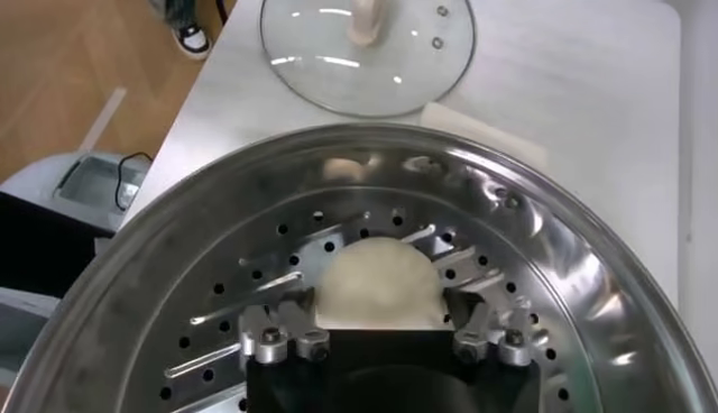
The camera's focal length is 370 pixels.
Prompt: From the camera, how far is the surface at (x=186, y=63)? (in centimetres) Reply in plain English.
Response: Looking through the camera, the surface at (x=186, y=63) is about 131.4 centimetres away.

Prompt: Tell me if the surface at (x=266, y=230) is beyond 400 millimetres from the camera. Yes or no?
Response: No.

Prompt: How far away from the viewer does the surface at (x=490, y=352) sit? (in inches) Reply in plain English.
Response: The range from the camera to the surface at (x=490, y=352) is 6.1 inches.

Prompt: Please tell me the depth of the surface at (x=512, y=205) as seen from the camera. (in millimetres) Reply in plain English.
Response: The z-distance from the camera to the surface at (x=512, y=205) is 211 millimetres.

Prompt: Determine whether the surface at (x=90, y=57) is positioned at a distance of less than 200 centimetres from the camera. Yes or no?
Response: Yes.

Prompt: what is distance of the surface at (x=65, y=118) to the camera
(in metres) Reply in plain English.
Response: Seen from the camera, the surface at (x=65, y=118) lies at a depth of 1.233 metres.

